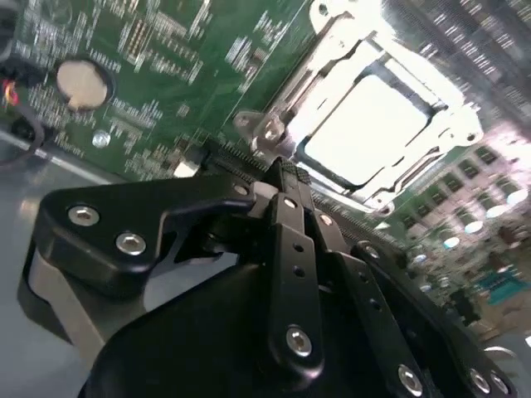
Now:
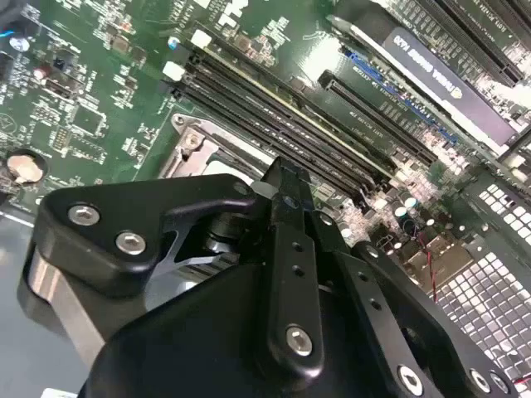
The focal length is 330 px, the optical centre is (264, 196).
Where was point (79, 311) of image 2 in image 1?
on the gripper
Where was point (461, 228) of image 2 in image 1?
out of view
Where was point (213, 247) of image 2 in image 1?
moved
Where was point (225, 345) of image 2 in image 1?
on the gripper
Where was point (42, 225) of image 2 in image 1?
on the gripper
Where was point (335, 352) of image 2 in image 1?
on the gripper
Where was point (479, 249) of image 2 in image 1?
out of view
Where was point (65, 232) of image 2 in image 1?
on the gripper
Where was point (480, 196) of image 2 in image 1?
out of view
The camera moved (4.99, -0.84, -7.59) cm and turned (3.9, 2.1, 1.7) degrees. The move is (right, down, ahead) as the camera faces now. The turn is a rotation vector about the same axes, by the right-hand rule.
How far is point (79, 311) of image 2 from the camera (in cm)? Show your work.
Same point in image 1: it moves with the camera, so can't triangulate
Depth by eye ≈ 6.6 cm
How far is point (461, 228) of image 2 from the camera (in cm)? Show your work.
Same point in image 1: out of view, so can't triangulate
Depth by eye ≈ 25.4 cm
